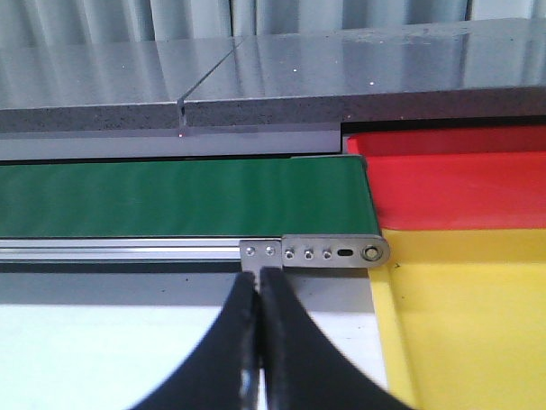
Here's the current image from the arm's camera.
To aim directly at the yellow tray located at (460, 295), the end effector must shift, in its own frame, down.
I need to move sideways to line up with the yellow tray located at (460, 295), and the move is 16.3 cm right.
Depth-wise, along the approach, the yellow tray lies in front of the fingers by 21.2 cm.
